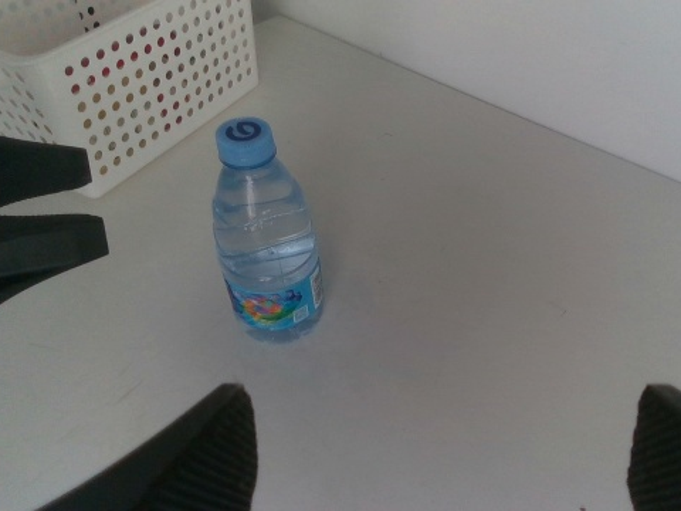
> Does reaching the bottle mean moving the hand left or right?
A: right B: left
B
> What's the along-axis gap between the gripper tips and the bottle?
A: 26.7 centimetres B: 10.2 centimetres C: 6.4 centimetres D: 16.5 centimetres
A
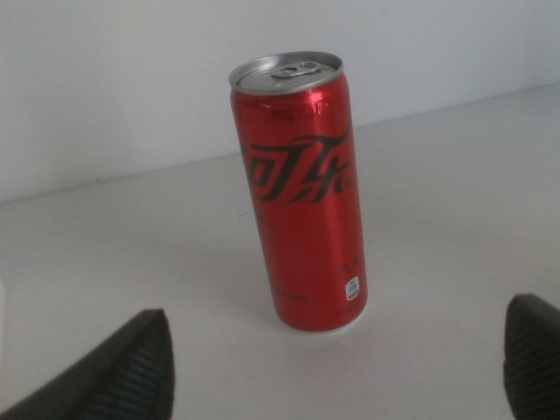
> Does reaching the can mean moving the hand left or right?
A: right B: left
B
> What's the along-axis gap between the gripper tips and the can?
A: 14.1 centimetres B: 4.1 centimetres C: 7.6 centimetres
A
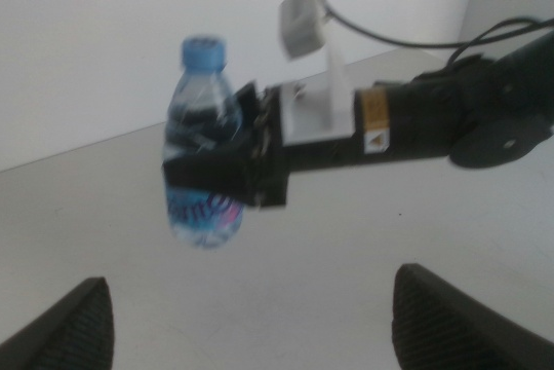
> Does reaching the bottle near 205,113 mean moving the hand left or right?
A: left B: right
A
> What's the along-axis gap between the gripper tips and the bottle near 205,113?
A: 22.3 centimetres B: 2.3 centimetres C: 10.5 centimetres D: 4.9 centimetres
A
